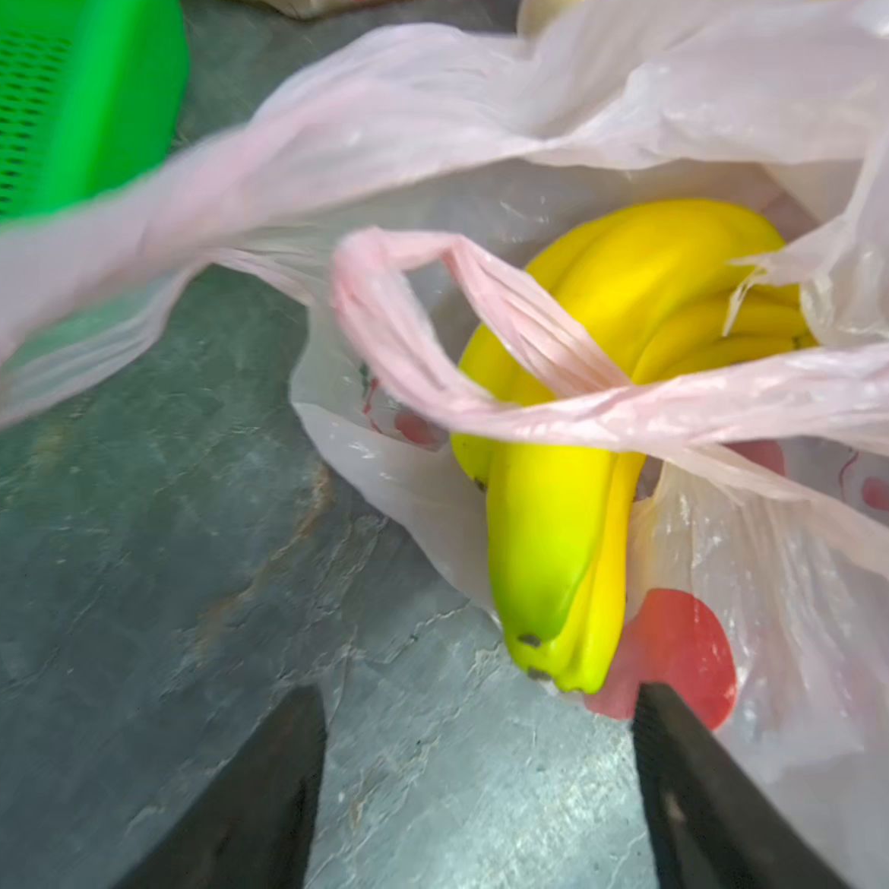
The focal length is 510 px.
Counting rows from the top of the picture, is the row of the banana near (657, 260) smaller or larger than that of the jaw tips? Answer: Smaller.
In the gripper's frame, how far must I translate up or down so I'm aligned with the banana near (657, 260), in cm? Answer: Up 6.2 cm.
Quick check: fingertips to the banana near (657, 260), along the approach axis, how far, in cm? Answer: 8.6 cm.
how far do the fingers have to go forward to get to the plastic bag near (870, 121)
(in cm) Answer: 6.5 cm.
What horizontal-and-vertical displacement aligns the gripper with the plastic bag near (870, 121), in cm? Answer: Right 8.8 cm; up 9.4 cm.
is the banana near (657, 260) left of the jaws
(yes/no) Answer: No.
